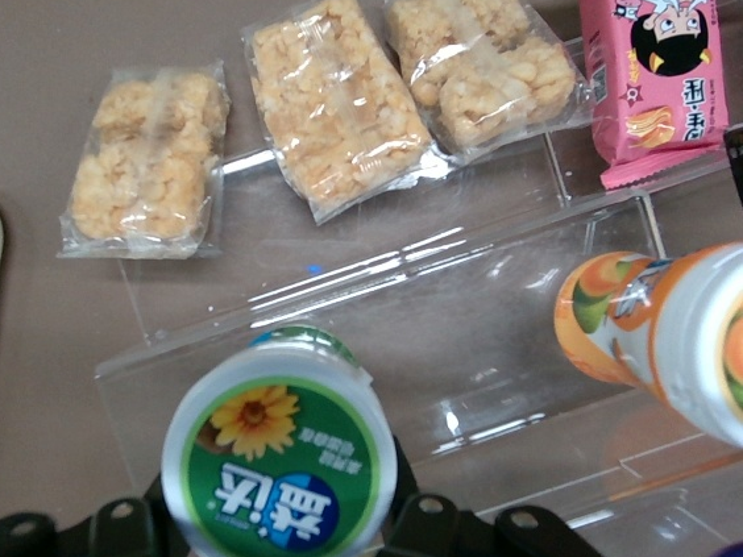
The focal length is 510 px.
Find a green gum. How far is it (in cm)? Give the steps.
Position in the image: (279, 481)
Endpoints: (181, 530), (379, 403)
Size in pixels = sqrt((379 - 181)**2 + (530 - 403)**2) = 235 px
Physical size ~ 5.4 cm
Depth = focal length * physical size / size in pixels = 510 * 5.4 / 235 = 11.7 cm
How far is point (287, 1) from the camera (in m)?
0.288
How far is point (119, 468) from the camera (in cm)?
29.2
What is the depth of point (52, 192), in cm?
29.0
